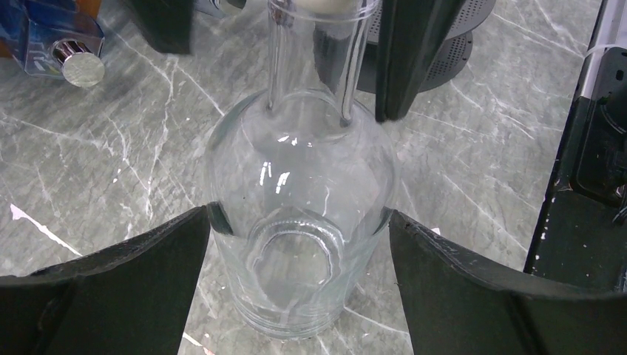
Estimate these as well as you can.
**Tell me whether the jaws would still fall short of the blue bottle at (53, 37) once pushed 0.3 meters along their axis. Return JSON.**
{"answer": false}

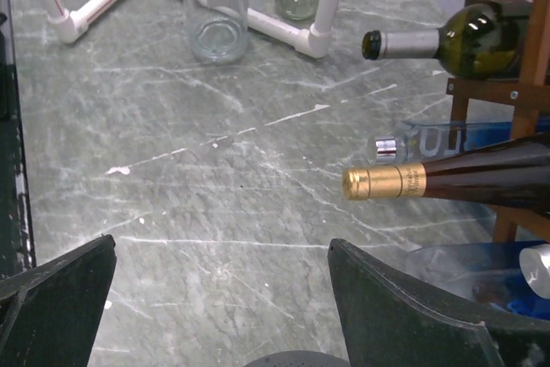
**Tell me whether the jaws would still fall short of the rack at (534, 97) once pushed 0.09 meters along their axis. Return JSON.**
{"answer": true}

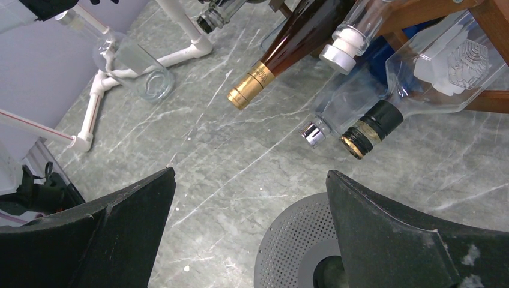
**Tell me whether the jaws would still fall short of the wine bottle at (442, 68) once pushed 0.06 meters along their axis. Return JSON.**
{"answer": true}

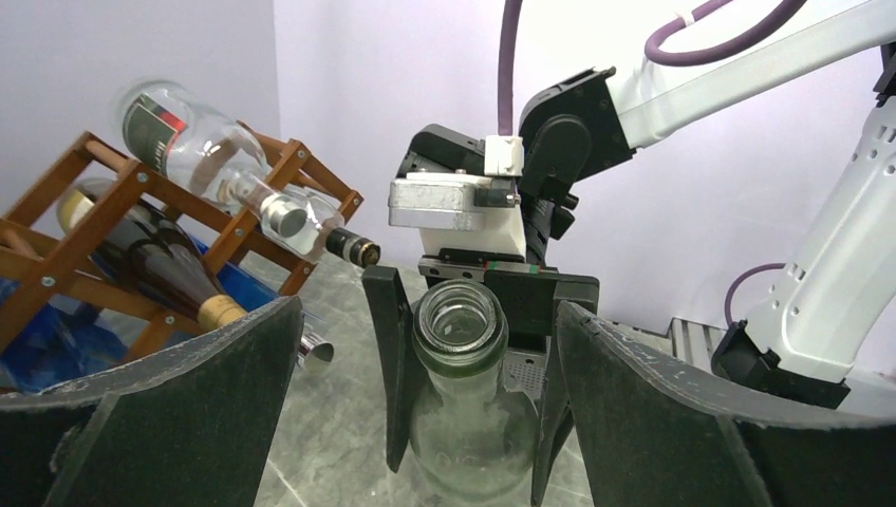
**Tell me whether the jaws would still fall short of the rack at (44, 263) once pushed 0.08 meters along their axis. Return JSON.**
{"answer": true}

